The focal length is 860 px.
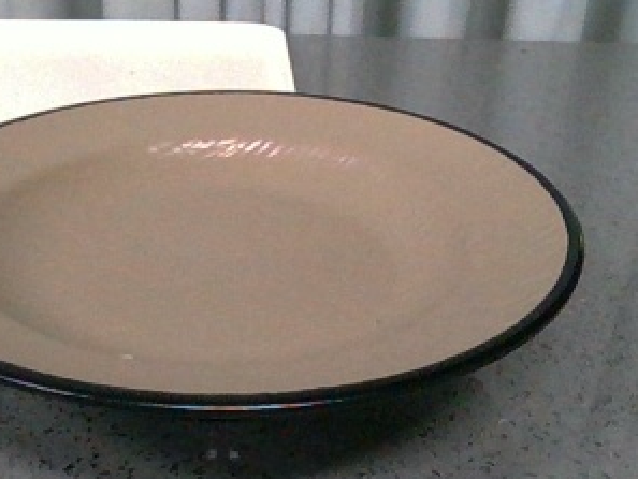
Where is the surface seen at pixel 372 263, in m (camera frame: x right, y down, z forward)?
(0.018, 0.009, 0.308)

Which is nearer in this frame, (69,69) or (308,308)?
(308,308)

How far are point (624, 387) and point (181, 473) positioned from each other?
0.480 feet

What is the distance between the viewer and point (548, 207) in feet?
0.953

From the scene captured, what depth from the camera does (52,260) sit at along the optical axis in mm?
293

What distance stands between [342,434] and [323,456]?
1.2cm

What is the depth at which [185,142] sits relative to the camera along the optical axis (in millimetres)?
358

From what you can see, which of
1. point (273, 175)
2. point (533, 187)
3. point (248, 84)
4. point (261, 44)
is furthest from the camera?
point (261, 44)

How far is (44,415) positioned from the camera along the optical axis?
0.811 ft

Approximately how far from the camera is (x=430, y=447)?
0.812 ft

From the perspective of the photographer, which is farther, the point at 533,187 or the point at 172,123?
the point at 172,123

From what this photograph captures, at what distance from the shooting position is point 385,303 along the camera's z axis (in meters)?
0.285

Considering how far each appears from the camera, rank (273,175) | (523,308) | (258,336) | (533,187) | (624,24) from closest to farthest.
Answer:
(523,308)
(258,336)
(533,187)
(273,175)
(624,24)

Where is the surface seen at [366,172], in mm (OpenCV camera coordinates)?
(18, -26, 344)

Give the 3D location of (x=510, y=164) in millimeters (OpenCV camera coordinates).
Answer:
(67, -26, 319)

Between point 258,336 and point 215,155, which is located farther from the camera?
point 215,155

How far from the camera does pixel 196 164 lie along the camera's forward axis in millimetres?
355

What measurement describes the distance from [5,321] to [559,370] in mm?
177

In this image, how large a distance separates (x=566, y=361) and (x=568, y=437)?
0.041m

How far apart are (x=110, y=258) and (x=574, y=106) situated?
0.366 m

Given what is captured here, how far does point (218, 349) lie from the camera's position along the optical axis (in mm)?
263

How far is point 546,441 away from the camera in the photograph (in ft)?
0.837

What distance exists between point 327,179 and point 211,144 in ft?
0.170
